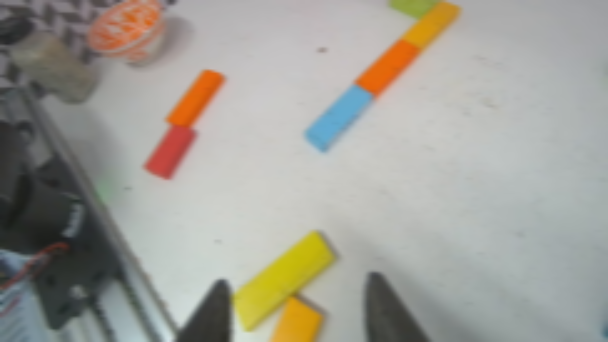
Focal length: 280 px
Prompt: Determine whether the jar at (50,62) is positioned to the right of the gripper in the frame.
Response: no

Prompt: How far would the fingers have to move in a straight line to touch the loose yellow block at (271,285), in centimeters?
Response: 16 centimetres

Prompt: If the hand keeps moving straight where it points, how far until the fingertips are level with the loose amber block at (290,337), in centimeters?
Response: 6 centimetres

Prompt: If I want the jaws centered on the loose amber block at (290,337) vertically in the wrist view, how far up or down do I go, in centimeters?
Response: down 14 centimetres

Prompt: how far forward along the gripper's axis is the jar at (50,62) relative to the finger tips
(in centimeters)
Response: 31 centimetres

